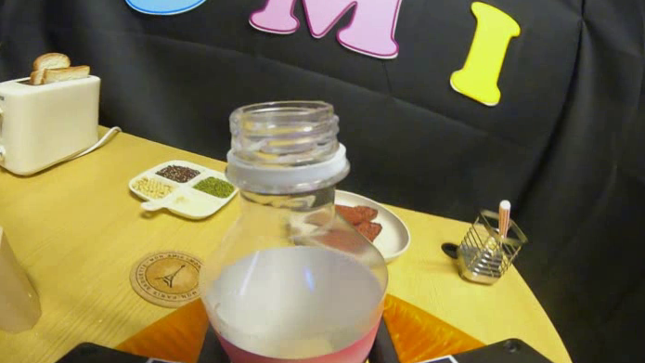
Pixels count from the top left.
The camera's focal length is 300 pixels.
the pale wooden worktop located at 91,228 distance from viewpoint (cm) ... 29
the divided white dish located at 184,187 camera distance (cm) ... 43
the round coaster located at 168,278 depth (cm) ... 26
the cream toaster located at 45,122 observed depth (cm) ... 32
